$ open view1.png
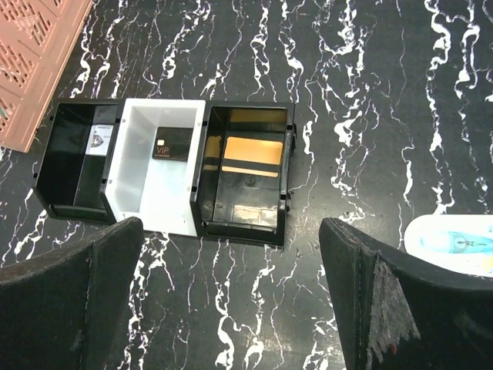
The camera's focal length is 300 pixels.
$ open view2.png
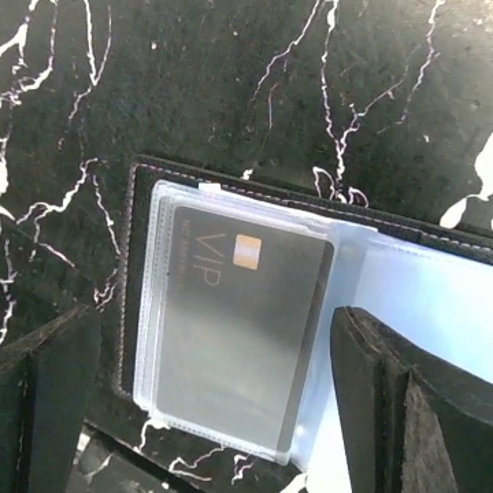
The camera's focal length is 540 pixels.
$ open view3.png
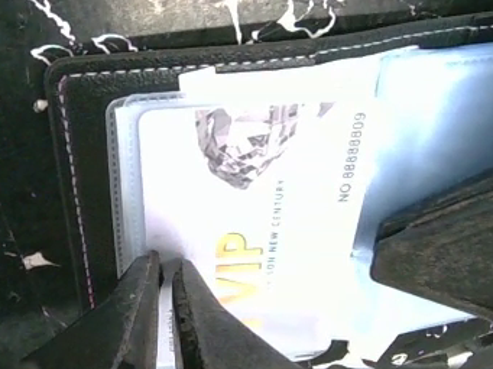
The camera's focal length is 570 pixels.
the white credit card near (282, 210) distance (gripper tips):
3.4 centimeters
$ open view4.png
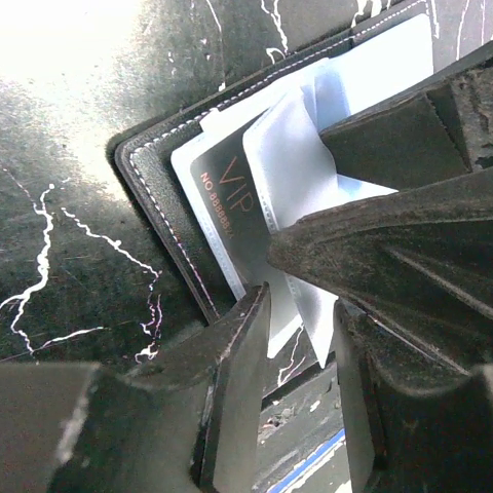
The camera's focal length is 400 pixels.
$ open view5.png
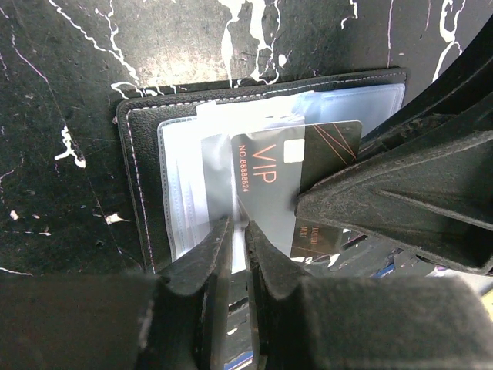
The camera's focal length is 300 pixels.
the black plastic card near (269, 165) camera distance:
13.2 centimeters
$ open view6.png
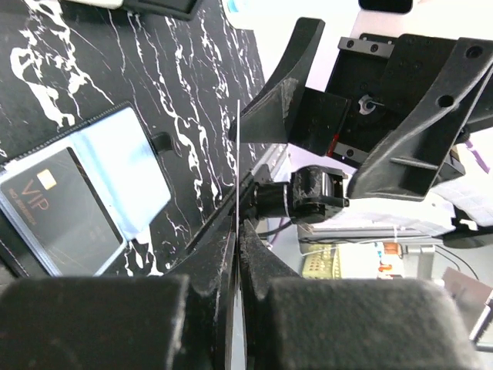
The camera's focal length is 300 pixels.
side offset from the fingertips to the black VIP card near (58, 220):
left by 11.6 centimeters
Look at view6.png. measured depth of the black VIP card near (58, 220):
19.3 centimeters
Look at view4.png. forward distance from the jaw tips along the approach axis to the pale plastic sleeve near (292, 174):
1.8 centimeters
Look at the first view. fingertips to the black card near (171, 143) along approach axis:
28.1 centimeters
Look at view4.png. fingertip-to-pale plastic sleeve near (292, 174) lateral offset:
left by 0.2 centimeters
